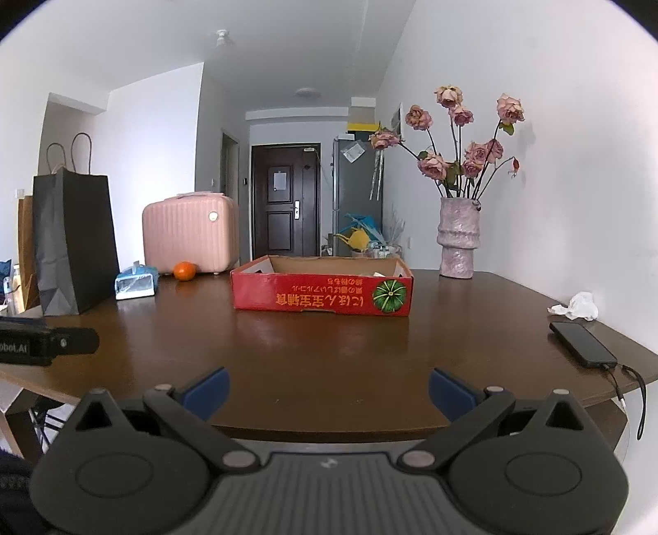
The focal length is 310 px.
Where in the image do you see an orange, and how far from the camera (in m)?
(183, 271), 0.776 m

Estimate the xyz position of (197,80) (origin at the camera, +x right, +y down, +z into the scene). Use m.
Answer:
(-1.420, -2.309, 2.424)

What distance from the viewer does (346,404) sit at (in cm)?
27.9

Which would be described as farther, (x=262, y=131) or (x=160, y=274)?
(x=262, y=131)

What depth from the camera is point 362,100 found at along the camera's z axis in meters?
3.490

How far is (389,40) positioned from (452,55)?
1456 millimetres

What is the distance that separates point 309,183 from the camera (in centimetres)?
487.2

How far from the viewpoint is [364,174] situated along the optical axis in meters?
3.212

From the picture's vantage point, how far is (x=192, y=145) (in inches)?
103.56

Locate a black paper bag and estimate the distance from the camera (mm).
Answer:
(74,243), 485 mm

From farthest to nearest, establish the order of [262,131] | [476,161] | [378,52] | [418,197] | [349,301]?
[262,131] > [378,52] > [418,197] > [476,161] > [349,301]

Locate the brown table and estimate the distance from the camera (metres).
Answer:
(329, 350), 0.393 metres

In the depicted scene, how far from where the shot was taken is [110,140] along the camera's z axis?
251.4cm

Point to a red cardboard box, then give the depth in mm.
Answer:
[320, 294], 528 mm

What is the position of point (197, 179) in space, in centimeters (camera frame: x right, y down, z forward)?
(-139.6, -123.2, 281.4)

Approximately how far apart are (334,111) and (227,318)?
4731mm

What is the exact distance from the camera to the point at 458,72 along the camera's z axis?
1.038 meters

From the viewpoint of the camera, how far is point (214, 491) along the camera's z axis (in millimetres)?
44

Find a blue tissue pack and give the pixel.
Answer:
(136, 281)

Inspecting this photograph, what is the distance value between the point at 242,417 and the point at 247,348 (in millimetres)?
151

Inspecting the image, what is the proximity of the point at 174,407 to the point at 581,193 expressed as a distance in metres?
0.808

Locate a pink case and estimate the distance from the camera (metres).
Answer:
(190, 234), 0.826 metres

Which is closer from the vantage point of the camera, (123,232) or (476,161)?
(476,161)
